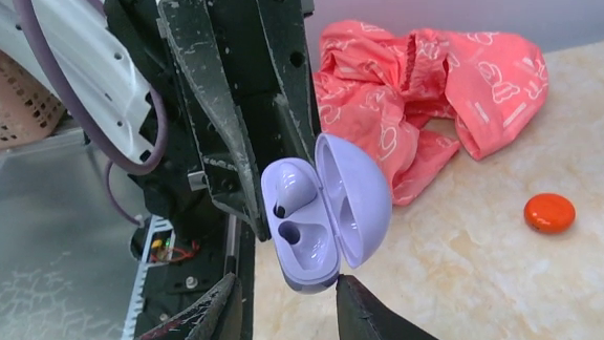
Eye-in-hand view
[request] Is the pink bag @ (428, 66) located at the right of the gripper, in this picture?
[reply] Yes.
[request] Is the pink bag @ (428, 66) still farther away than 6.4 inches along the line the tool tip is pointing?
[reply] Yes.
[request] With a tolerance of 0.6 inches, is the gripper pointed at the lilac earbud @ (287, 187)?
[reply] No.
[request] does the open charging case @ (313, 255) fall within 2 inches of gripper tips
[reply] Yes.
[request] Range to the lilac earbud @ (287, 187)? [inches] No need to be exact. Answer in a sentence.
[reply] The distance between the lens and the lilac earbud @ (287, 187) is 5 inches.
